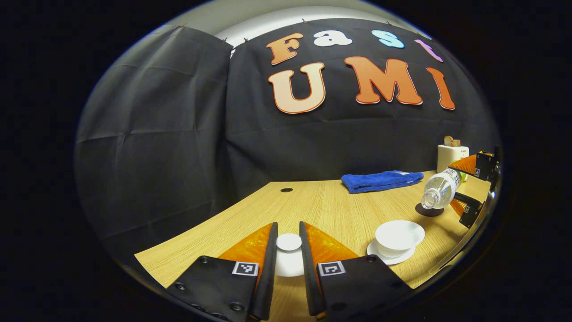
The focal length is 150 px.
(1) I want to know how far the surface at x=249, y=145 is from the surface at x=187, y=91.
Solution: around 0.497 meters
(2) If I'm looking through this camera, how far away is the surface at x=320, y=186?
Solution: around 0.636 meters
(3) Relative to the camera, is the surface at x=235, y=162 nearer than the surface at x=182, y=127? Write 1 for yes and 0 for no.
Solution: 0
